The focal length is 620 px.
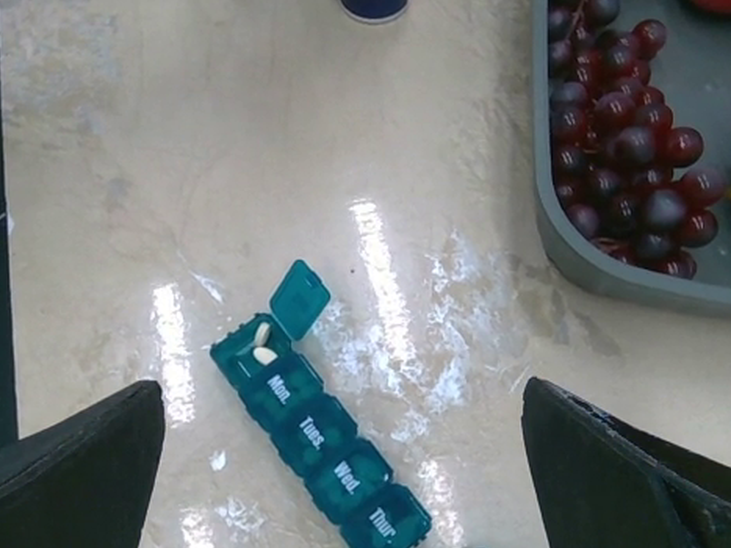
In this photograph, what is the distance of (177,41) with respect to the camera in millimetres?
432

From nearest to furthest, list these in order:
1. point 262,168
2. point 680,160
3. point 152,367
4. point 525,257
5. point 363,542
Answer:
point 363,542 < point 680,160 < point 152,367 < point 525,257 < point 262,168

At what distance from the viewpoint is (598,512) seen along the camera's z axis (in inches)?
4.09

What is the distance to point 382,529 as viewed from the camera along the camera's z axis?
28.6 cm

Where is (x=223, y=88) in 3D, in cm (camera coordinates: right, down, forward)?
(-9.5, -12.3, 41.7)

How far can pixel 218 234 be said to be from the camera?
0.375 meters

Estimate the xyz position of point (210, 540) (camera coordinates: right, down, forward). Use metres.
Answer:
(-0.080, 0.138, 0.306)

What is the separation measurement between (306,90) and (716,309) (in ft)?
0.910

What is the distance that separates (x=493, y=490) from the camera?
0.316 metres

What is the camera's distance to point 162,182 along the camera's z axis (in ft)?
1.277

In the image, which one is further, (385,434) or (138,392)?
(385,434)

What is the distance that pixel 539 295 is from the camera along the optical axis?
14.14 inches

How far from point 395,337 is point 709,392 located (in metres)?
0.175

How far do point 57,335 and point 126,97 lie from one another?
0.550 feet

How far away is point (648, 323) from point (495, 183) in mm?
122

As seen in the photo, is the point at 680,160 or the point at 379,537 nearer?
the point at 379,537

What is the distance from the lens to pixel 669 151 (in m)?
0.316

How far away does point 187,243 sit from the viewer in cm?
37.2

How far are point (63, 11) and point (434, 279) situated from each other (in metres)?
0.329

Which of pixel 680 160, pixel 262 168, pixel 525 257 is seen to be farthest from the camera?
pixel 262 168

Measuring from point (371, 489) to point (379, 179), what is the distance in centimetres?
18.9

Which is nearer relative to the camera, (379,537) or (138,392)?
(138,392)

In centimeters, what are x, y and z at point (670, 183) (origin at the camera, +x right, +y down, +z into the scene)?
(15.3, -4.5, 31.6)
